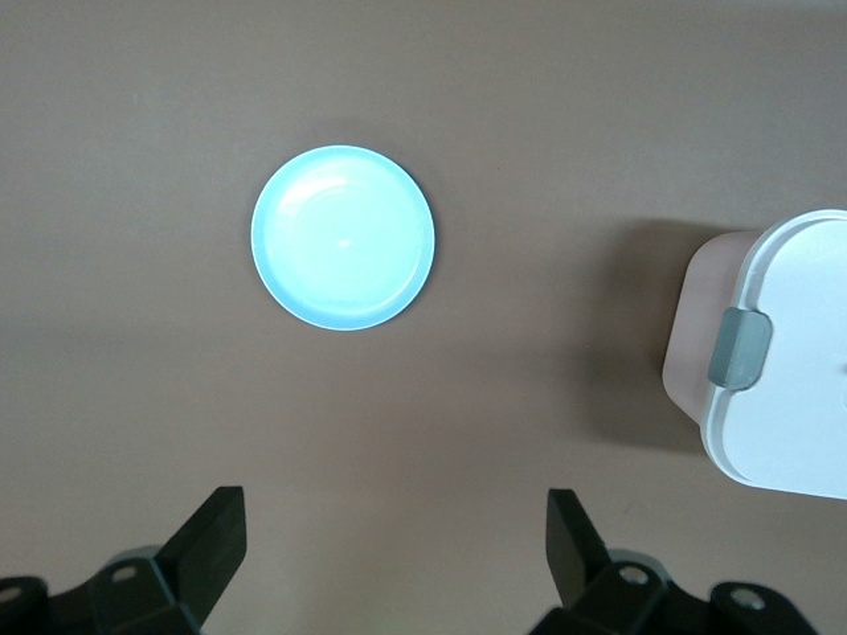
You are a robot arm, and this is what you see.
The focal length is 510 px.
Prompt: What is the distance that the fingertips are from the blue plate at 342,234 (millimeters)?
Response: 403 mm away.

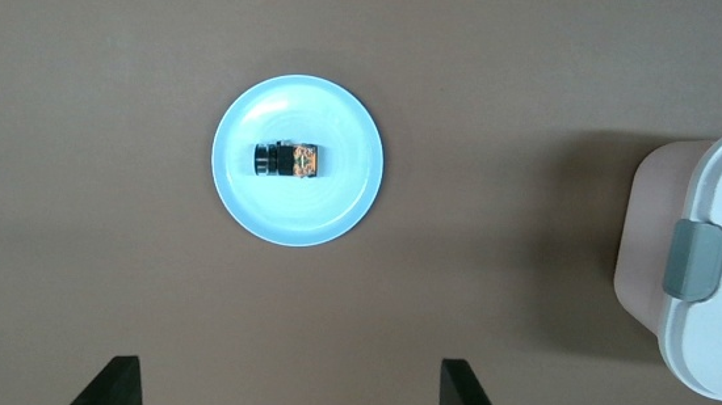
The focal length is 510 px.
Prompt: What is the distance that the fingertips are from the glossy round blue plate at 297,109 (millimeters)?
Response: 417 mm away.

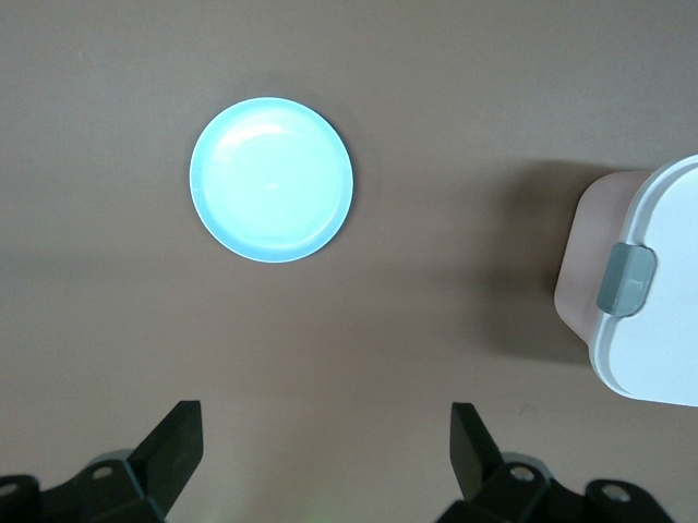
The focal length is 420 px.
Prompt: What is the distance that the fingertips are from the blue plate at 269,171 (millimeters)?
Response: 376 mm away.

